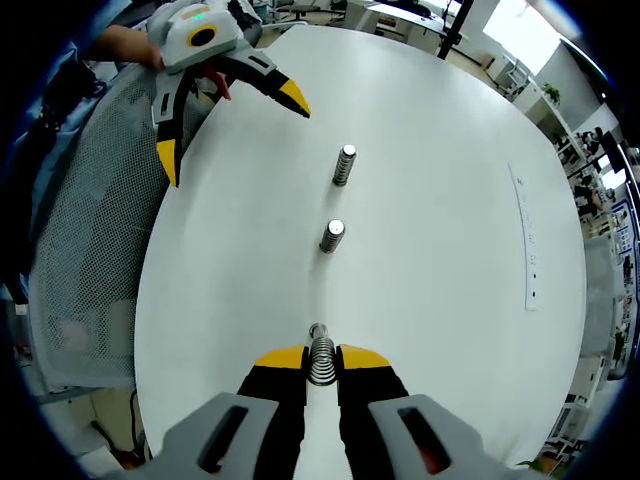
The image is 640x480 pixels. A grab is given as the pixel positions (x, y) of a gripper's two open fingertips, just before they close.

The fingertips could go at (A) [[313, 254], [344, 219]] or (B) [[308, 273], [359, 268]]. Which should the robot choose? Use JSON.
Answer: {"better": "A", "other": "misses"}

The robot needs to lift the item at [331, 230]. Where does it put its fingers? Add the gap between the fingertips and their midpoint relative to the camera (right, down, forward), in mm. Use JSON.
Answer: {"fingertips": [[311, 231], [349, 248]], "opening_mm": 37, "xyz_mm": [6, -7, 188]}

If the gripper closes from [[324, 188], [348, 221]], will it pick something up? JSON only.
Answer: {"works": false, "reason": "misses"}

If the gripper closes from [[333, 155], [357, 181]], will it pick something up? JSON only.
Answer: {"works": true}

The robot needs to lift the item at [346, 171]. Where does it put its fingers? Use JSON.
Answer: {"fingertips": [[320, 165], [365, 171]]}

